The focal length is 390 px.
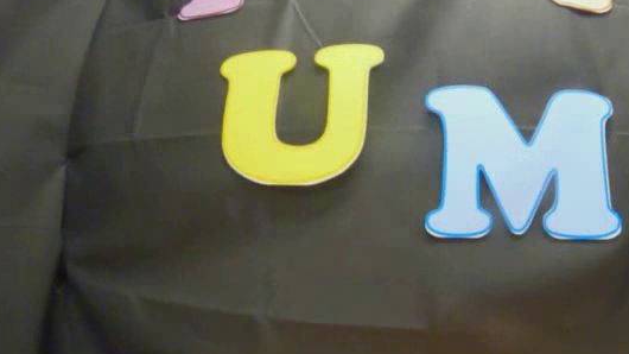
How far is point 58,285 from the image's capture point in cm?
86.8

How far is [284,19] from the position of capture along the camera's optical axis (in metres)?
0.82

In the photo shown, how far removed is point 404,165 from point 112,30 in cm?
96.9

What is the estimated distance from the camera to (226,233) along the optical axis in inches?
30.01

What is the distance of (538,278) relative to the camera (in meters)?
0.58

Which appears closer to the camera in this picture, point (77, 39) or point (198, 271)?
point (198, 271)

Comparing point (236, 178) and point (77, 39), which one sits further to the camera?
point (77, 39)

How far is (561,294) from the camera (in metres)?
0.56

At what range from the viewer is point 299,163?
749mm

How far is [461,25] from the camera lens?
2.299ft

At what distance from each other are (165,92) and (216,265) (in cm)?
48.4

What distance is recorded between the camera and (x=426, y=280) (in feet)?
2.09

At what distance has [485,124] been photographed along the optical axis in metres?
0.64

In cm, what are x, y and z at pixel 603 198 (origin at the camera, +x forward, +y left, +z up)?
(56.2, -53.8, -2.6)

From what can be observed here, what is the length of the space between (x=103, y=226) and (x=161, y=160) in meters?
0.25

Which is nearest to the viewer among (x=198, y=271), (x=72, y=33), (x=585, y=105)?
(x=585, y=105)

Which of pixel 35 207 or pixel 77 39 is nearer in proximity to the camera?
pixel 35 207

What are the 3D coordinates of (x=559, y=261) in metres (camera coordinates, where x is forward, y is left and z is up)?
(0.570, -0.445, -0.163)

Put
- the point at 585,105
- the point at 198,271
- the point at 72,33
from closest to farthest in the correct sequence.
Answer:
the point at 585,105
the point at 198,271
the point at 72,33

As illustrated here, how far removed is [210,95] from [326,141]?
0.30 m

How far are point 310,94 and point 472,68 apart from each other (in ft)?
1.09

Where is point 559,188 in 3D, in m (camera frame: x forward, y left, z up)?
(0.590, -0.444, -0.009)

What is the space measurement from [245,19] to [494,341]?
96.0 centimetres
